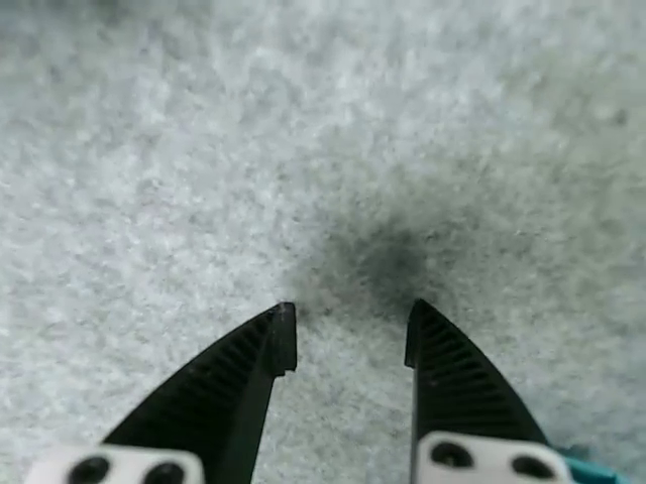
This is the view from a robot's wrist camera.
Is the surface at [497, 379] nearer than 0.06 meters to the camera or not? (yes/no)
no
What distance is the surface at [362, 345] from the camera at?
about 0.130 meters
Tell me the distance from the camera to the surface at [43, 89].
about 0.099 meters
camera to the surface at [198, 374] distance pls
about 0.097 meters
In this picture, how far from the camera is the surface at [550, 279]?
about 0.117 meters
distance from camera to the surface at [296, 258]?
about 0.117 meters
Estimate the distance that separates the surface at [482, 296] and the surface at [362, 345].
about 0.035 meters
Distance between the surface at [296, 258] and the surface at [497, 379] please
about 0.053 meters
